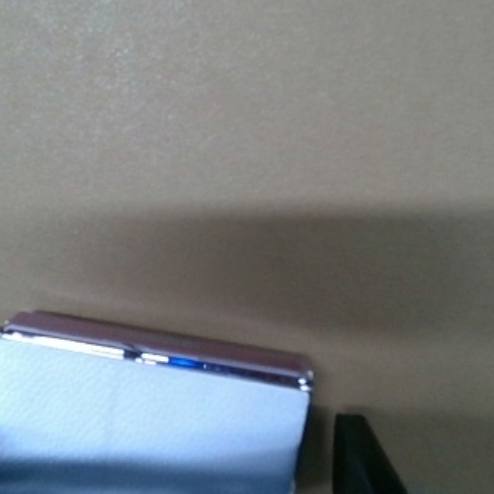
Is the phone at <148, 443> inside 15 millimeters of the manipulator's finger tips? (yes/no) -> no
